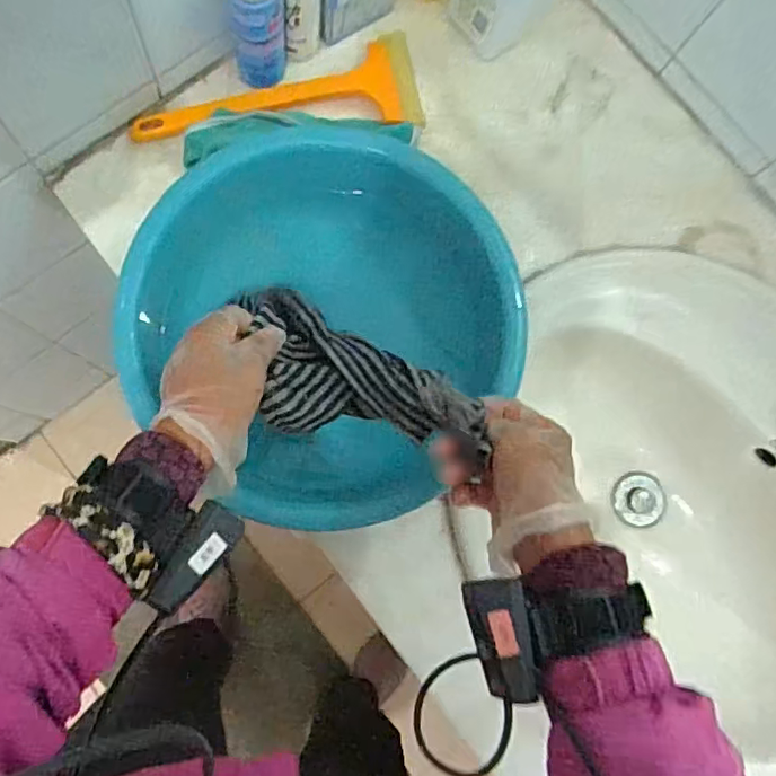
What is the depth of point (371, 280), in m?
0.555
